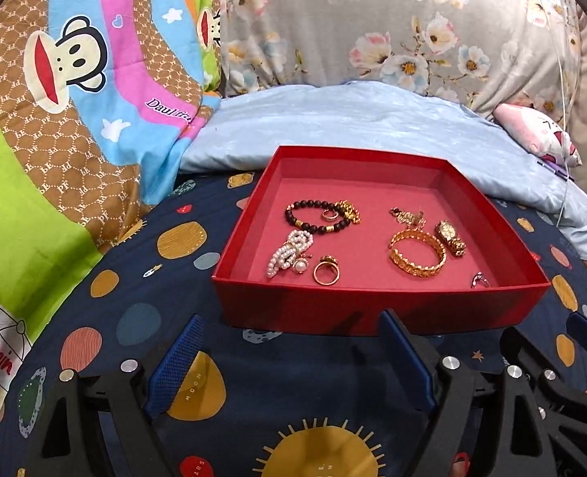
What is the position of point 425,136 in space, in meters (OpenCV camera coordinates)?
(0.278, -0.215, 0.443)

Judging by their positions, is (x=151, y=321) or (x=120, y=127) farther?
(x=120, y=127)

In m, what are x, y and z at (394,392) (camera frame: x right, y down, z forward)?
(0.060, 0.090, 0.117)

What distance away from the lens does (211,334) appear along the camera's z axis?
0.508 ft

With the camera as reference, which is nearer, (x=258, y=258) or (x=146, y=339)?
(x=146, y=339)

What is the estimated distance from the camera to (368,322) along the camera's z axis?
137 millimetres

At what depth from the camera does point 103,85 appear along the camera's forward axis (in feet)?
0.942

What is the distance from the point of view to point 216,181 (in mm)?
345

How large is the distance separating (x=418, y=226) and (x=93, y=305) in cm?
33.4

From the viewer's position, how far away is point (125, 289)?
0.186m

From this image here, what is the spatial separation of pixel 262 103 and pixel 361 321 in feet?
2.450

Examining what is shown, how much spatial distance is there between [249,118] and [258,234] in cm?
35.2

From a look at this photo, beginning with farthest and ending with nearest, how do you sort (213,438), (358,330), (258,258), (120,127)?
1. (120,127)
2. (258,258)
3. (358,330)
4. (213,438)

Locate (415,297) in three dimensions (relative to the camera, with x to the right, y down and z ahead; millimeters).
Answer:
(65, 31, 120)

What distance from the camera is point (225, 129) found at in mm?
435

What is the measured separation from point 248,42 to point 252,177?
88.8 cm

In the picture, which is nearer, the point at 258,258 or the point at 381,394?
the point at 381,394

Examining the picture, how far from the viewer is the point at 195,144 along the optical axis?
382 millimetres

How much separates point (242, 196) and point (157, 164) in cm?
14.8

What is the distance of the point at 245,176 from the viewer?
35.1 cm

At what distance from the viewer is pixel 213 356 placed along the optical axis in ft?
0.465

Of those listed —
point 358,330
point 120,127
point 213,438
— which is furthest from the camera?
point 120,127

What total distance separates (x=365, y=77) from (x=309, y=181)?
880mm
